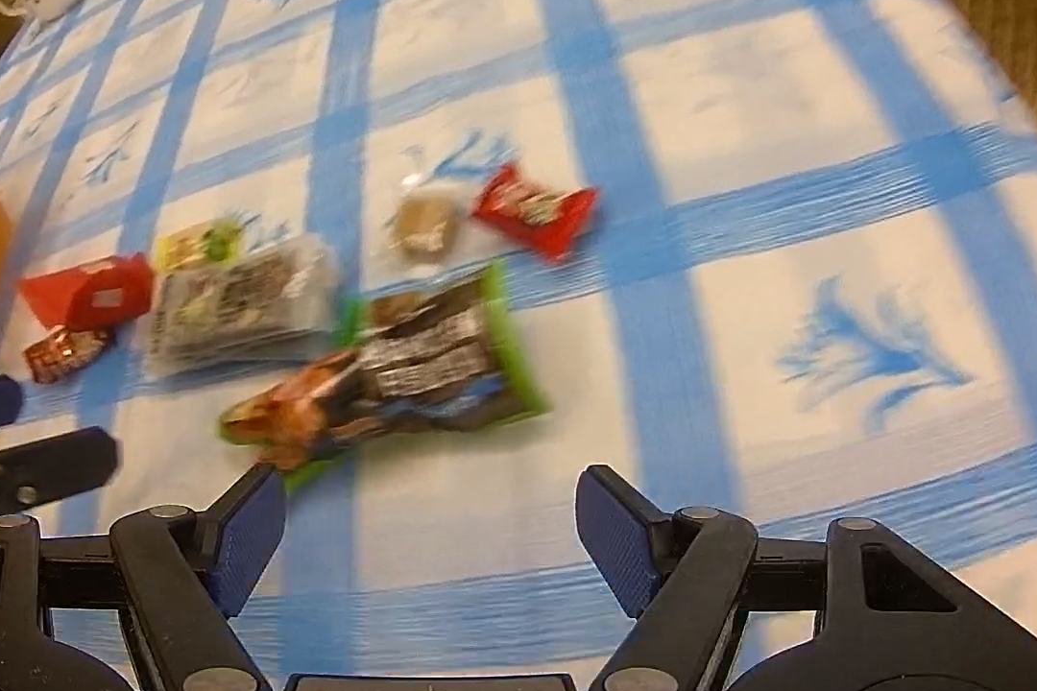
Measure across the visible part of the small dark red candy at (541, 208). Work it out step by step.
Real size ≈ 3.8 cm
Opposite edges: (487, 181), (583, 229)
Apparent size = √((583 - 487)² + (229 - 181)²) = 107 px
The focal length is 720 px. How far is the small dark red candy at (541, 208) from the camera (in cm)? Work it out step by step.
Depth = focal length × real size / apparent size = 720 × 3.8 / 107 = 25.6 cm
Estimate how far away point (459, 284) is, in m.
0.22
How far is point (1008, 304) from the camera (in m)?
0.17
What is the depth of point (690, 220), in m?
0.23
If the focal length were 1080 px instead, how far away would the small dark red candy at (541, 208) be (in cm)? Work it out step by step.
Depth = focal length × real size / apparent size = 1080 × 3.8 / 107 = 38.4 cm
